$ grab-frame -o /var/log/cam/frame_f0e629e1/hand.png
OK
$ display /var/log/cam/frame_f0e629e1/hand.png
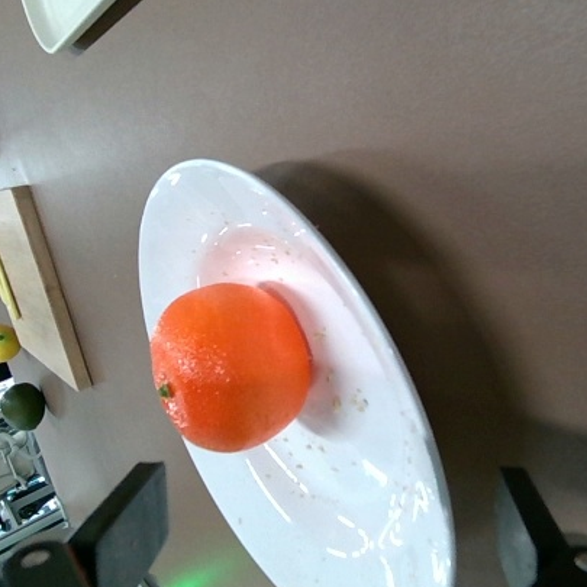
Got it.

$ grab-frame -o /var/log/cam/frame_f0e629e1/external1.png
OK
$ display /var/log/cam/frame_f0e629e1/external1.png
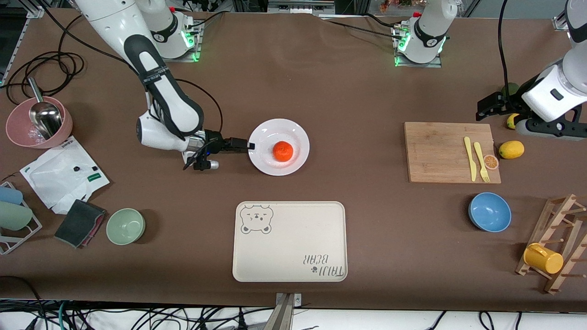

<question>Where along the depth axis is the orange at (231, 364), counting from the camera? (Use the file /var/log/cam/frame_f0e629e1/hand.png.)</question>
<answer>Approx. 8.9 inches</answer>
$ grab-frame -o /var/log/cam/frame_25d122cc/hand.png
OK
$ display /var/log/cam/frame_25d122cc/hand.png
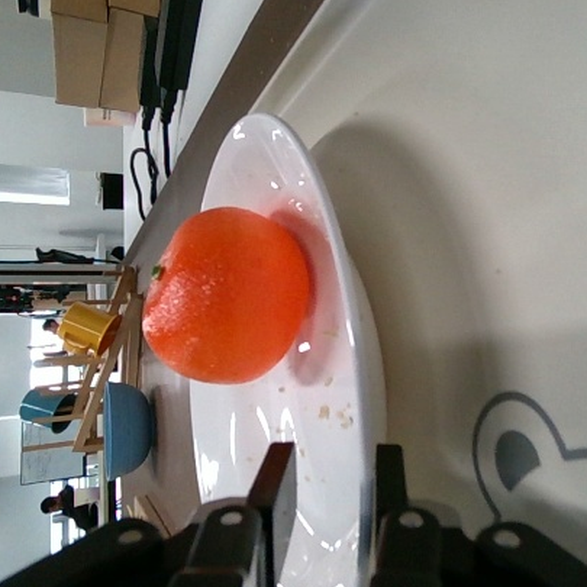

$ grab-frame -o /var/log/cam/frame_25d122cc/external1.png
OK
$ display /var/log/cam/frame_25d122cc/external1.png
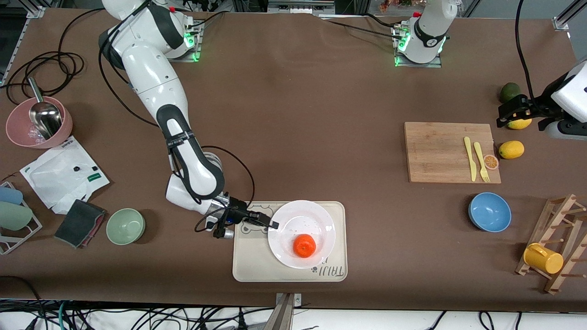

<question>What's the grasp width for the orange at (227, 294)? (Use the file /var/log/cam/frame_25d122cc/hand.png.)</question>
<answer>Approx. 2.4 inches</answer>
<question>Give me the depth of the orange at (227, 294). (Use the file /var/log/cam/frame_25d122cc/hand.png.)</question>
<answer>Approx. 8.3 inches</answer>
